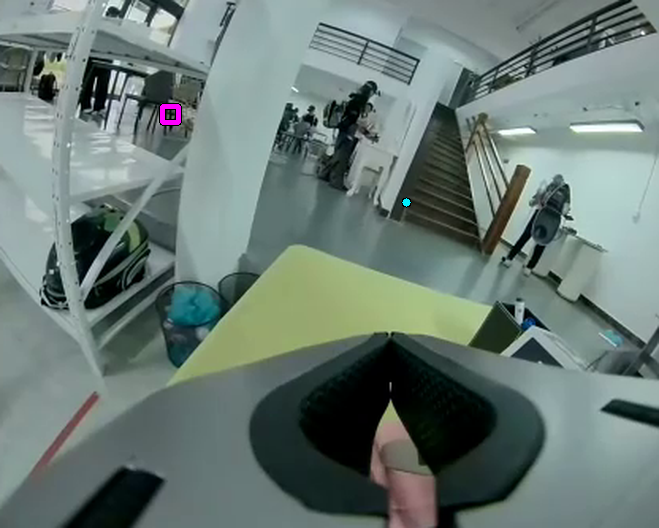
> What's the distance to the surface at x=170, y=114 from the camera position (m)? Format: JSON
{"value_m": 2.85}
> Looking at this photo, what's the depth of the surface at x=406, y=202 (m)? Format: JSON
{"value_m": 2.59}
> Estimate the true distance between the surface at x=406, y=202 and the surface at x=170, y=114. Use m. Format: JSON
{"value_m": 3.51}
